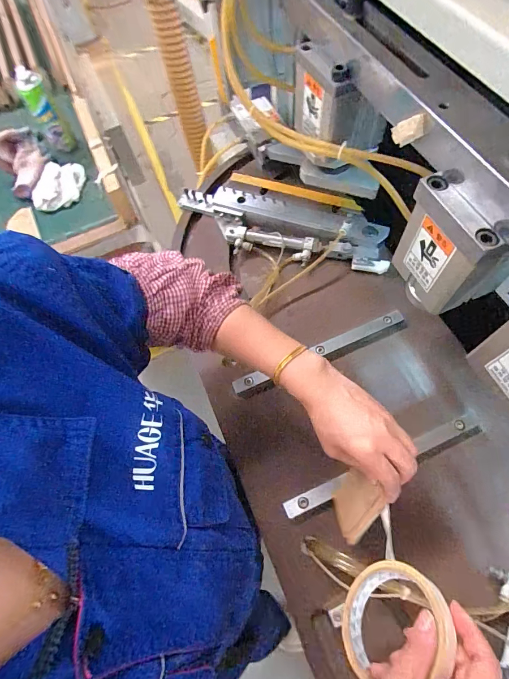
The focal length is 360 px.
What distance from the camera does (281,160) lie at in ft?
2.335

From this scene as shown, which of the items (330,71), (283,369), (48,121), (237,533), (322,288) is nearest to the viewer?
(237,533)

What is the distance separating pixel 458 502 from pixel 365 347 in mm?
242

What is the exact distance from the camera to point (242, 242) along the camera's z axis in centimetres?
64.1

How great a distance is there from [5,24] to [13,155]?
0.710 m

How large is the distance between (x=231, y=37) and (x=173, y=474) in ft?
2.098

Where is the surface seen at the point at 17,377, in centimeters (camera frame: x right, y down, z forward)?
(-14.3, 2.3, 22.0)

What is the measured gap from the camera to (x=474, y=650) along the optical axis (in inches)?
9.91

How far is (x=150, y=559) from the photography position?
24.9cm

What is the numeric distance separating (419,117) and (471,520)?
1.570 ft

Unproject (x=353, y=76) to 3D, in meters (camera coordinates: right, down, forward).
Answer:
(0.115, -0.306, 0.412)

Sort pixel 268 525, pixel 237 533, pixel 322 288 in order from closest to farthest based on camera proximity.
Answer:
pixel 237 533
pixel 268 525
pixel 322 288

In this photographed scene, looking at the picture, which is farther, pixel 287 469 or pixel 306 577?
pixel 287 469

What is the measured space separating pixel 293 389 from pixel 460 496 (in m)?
0.298

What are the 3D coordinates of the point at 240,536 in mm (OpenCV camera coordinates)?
(-12, 173, 318)

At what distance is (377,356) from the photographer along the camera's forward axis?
544 mm

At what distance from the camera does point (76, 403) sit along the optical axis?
0.242m

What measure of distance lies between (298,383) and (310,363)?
0.025 m

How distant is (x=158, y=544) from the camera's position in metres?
0.256

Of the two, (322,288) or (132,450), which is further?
(322,288)

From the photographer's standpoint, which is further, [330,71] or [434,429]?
[434,429]

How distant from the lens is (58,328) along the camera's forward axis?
247 mm

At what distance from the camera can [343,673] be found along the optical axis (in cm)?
39.0
